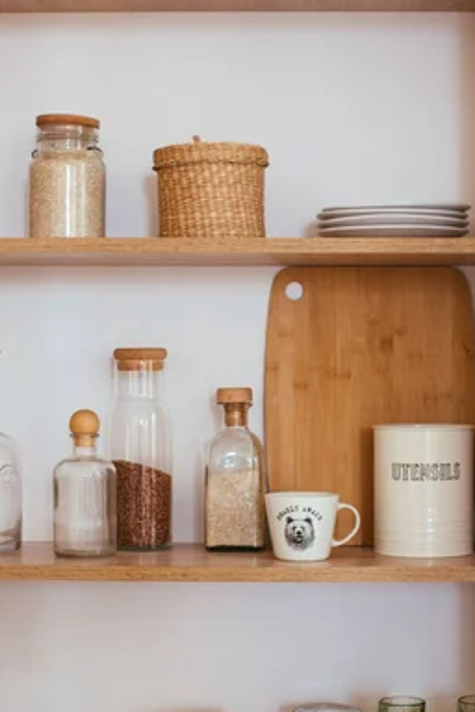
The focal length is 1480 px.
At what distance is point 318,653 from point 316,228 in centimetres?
70

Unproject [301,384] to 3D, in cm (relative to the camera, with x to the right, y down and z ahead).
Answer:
(11, 5, 243)

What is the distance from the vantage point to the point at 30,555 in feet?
7.51

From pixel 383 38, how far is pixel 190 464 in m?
0.78

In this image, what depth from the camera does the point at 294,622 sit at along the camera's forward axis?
96.0 inches

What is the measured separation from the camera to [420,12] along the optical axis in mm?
2444

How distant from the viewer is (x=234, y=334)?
8.02 feet

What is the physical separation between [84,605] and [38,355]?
423mm

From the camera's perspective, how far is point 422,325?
7.96 ft

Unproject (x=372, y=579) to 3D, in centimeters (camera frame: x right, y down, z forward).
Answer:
(19, 32, 214)

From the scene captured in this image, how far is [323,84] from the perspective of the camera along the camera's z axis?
245 cm

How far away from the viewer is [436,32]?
2446 mm

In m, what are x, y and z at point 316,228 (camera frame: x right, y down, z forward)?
(0.13, -0.21, 2.44)

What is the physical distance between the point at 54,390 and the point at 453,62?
2.81ft

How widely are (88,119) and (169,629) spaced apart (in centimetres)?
84

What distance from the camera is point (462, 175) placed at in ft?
8.01

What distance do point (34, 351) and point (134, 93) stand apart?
46 centimetres

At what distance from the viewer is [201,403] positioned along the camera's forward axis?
8.02ft
